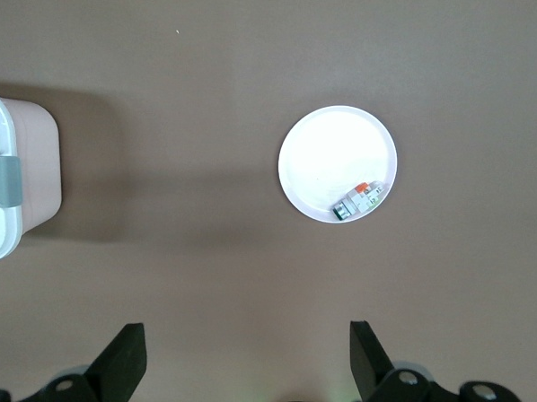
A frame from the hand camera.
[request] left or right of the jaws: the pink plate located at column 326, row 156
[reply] Right
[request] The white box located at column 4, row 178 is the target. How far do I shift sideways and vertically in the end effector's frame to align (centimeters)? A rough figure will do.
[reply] 31 cm to the left / 6 cm up
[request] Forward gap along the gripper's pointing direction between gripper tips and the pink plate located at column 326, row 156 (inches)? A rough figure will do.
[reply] About 16 in
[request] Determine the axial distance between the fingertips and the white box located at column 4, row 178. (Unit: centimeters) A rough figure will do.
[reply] About 27 cm
